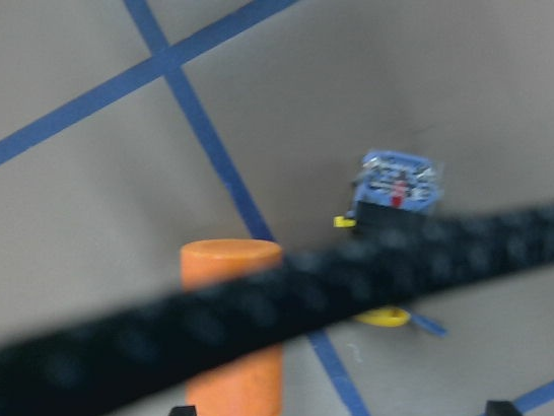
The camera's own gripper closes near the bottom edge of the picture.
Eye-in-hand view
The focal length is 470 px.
1. left/right distance from the fingertips to the orange cylinder
From here, 4.1 cm left.
2. Along the direction of approach, how far does the orange cylinder lie ahead of the tips?
Close to 4.1 cm.
